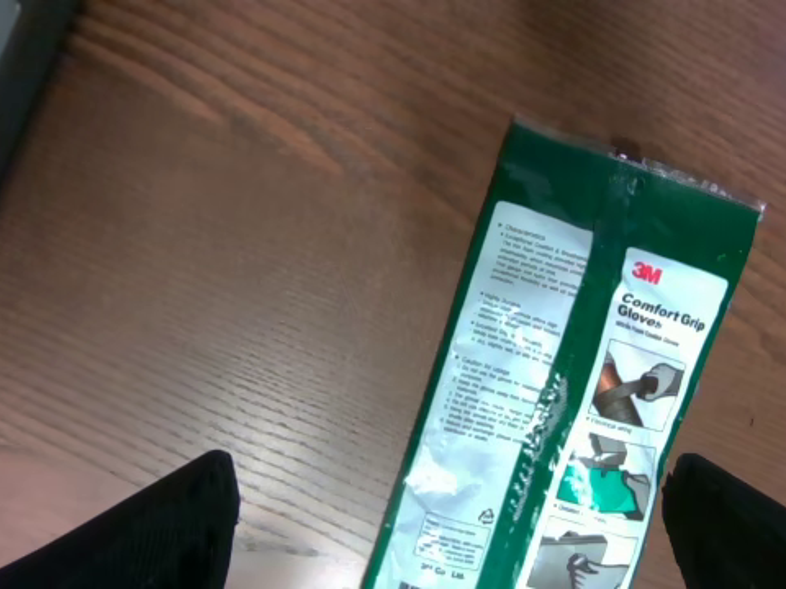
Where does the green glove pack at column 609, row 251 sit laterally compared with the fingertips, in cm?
right: 8.1
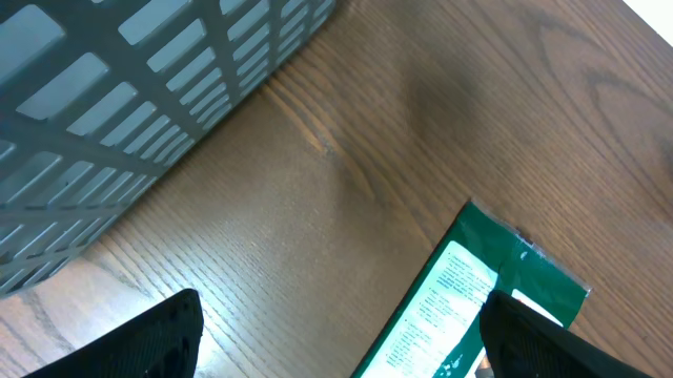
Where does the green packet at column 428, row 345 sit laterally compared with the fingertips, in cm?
right: 7.5
